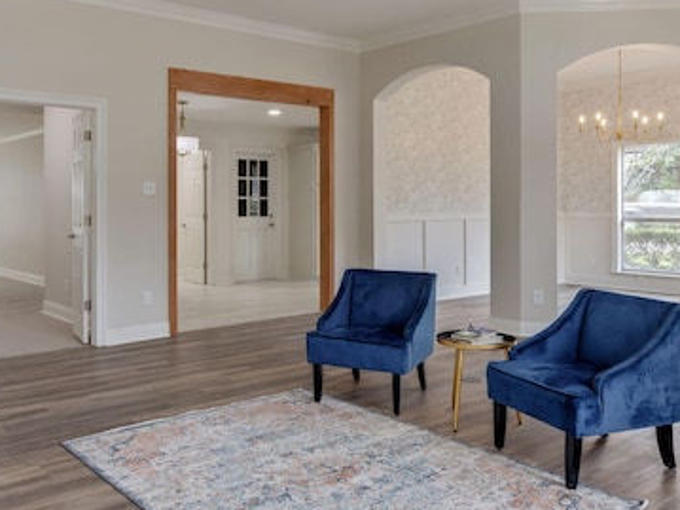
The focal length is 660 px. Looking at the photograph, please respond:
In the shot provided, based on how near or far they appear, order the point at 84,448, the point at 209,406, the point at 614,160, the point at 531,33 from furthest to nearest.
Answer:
1. the point at 614,160
2. the point at 531,33
3. the point at 209,406
4. the point at 84,448

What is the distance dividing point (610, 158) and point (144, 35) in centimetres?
683

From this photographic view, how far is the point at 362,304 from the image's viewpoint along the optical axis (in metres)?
4.50

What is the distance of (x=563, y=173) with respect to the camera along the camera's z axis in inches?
398

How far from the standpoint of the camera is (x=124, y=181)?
5726 millimetres

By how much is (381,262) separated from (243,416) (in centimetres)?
394

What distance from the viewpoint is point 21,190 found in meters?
10.8

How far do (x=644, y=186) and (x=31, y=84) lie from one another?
314 inches

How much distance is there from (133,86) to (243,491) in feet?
13.2

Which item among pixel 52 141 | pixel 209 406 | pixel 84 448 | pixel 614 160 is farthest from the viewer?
pixel 614 160

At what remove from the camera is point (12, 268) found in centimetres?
1124

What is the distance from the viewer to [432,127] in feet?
28.2

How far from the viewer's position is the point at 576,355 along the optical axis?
11.9ft

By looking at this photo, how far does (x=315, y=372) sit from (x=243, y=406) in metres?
0.49

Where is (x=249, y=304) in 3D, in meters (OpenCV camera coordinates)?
(-1.16, 0.61, 8.34)

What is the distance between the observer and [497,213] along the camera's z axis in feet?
20.7

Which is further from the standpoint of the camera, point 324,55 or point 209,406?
point 324,55

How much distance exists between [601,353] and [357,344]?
4.35 ft

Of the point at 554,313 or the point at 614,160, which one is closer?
the point at 554,313

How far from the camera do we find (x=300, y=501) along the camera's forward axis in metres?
2.88

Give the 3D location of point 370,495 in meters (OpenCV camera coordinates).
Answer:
(0.12, 1.02, 2.94)

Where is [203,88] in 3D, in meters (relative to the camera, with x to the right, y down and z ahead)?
(-1.31, -1.60, 6.17)

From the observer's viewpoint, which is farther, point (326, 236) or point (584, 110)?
point (584, 110)
